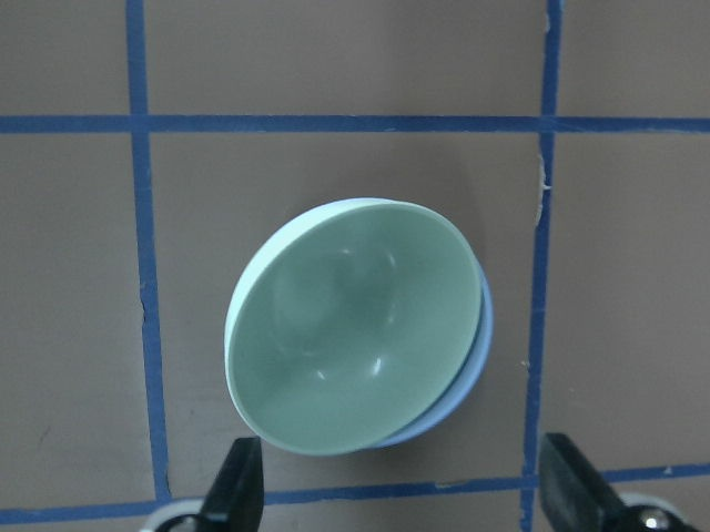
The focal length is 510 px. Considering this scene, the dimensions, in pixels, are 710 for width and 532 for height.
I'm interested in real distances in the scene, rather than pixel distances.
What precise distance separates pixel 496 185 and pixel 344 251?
0.340ft

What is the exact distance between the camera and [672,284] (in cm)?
33.9

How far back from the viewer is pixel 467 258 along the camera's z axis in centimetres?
26.7

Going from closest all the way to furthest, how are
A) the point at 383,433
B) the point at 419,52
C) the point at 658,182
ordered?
the point at 383,433, the point at 419,52, the point at 658,182

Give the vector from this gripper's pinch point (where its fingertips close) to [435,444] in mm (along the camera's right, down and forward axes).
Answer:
(39, 60, 180)

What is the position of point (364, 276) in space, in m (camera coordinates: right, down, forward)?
(0.004, 0.005, 0.309)

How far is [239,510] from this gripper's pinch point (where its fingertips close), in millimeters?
57

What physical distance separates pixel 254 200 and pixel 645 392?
0.289 m

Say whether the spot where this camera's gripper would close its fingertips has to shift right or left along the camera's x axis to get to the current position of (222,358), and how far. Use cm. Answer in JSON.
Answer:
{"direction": "left", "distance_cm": 9.6}

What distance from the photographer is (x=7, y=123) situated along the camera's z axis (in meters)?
0.288

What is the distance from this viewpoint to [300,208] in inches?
12.19

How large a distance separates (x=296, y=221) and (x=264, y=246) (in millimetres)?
25

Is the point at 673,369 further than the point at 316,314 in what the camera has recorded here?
Yes

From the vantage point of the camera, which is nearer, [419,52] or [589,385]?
[419,52]

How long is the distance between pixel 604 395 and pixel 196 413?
268 mm

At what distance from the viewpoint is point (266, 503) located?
33.5cm

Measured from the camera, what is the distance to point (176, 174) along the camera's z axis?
11.81 inches

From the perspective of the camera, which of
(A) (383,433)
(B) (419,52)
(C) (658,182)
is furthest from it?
(C) (658,182)

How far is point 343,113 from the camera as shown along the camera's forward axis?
11.97 inches

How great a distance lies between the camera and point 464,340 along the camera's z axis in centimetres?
28.7

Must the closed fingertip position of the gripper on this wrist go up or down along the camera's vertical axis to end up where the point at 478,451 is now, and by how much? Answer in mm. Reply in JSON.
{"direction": "down", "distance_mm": 65}

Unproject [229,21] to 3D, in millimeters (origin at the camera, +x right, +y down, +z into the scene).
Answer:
(-73, -140, 291)

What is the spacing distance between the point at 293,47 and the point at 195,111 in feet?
0.221

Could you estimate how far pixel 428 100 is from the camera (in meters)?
0.307

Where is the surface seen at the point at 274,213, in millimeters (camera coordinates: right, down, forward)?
(-50, -33, 308)

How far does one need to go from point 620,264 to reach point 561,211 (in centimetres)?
5.4
